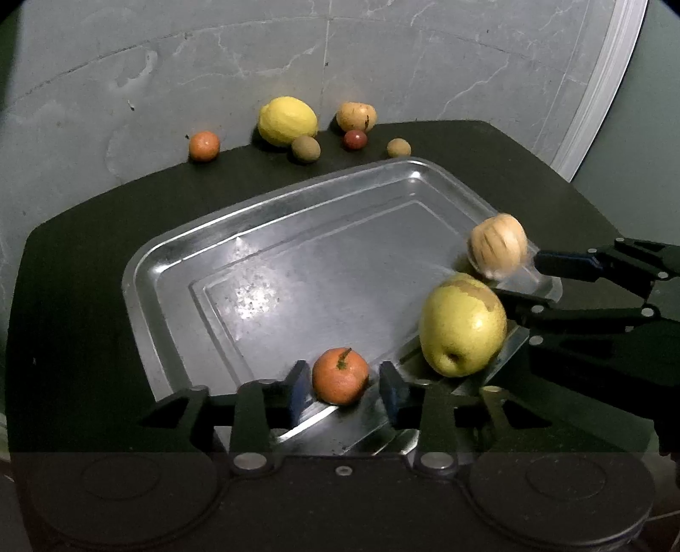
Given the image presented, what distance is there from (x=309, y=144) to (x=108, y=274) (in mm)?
214

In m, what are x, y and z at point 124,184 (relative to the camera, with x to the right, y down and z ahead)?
(-0.227, -0.100, 0.275)

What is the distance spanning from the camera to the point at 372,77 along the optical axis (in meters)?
0.340

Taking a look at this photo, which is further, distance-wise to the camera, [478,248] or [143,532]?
[478,248]

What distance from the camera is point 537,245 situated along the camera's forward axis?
276 mm

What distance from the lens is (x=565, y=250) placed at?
0.280 meters

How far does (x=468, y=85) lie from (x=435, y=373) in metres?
0.454

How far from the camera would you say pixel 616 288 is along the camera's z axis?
257mm

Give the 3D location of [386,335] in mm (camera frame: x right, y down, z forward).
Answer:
(29, 37, 195)

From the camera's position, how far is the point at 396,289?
0.220 meters

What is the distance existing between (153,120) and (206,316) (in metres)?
0.215

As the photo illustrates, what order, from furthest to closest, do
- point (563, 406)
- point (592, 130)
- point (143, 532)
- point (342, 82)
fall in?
1. point (592, 130)
2. point (342, 82)
3. point (563, 406)
4. point (143, 532)

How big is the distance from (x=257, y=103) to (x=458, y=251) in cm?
25.2

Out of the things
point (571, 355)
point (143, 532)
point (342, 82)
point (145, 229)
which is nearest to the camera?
point (143, 532)

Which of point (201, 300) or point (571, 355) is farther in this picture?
point (201, 300)

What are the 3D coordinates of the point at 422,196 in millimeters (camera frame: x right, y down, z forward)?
(79, -76, 295)

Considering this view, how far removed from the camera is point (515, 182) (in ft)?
1.159

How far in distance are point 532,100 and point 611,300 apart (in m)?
0.487

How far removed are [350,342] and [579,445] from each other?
5.76 inches

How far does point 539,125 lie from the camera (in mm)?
581

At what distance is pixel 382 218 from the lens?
26.7cm

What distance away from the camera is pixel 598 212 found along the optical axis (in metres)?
0.362

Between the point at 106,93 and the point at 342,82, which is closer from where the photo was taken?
the point at 106,93
